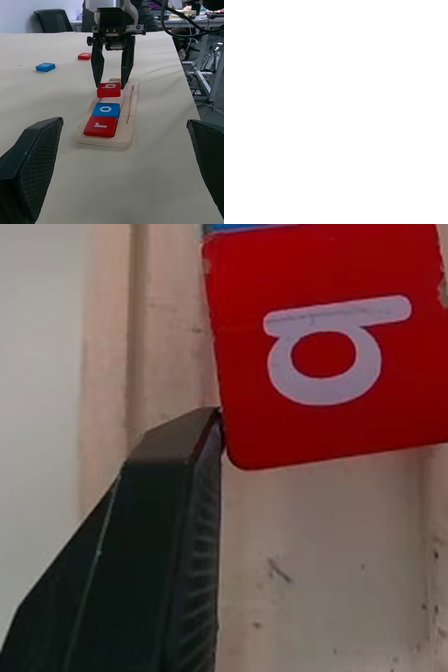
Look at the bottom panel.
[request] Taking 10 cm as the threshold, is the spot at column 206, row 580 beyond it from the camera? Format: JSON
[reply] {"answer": false}
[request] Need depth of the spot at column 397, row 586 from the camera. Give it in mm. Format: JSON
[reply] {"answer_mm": 112}
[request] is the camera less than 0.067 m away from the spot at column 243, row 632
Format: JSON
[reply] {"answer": false}
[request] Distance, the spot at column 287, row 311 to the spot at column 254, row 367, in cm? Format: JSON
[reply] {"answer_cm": 0.8}
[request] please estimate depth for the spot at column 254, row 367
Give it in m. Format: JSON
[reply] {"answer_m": 0.097}
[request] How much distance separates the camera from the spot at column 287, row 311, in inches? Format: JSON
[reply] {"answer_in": 3.8}
